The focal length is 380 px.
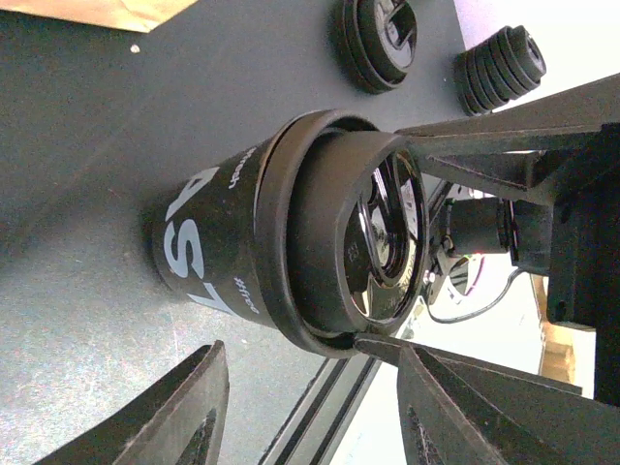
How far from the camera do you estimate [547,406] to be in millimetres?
92

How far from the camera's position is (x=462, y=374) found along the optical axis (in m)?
0.103

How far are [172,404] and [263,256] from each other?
50 millimetres

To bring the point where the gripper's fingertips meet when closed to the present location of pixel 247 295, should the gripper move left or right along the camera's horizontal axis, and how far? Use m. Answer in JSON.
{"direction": "left", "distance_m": 0.021}

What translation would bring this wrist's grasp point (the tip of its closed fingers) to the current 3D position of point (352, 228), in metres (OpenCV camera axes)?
(0.012, -0.035, 0.020)

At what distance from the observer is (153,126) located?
0.610ft

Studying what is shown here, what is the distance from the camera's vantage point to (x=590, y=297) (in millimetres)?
135

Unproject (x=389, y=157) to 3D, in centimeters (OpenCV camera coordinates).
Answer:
(2.6, -2.5, 12.5)

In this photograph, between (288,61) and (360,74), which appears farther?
(360,74)

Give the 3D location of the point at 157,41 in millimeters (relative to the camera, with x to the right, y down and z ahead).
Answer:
(-77, -98, 190)

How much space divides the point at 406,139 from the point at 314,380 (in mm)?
195

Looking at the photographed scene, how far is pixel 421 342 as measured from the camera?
15.25 inches

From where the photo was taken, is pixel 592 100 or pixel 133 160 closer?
pixel 592 100

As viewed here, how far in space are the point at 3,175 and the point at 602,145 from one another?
205mm

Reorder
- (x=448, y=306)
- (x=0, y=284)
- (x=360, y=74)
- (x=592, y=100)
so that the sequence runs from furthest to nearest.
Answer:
(x=448, y=306) > (x=360, y=74) > (x=0, y=284) > (x=592, y=100)

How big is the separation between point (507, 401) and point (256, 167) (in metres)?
0.094

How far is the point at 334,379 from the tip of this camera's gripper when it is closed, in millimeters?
200

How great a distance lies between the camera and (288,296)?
4.25 inches

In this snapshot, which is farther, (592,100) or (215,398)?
(592,100)

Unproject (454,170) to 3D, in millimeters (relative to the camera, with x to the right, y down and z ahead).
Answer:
(55, -25, 145)

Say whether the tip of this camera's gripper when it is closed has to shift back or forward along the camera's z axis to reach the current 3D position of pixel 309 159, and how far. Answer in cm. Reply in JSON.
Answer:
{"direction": "forward", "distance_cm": 1.9}

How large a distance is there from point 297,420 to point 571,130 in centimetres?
22.2

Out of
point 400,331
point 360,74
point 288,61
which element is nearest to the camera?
point 288,61

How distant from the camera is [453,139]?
0.127 meters

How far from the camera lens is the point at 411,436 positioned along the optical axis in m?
0.083

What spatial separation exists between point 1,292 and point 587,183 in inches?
8.61

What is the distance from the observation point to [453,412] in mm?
61
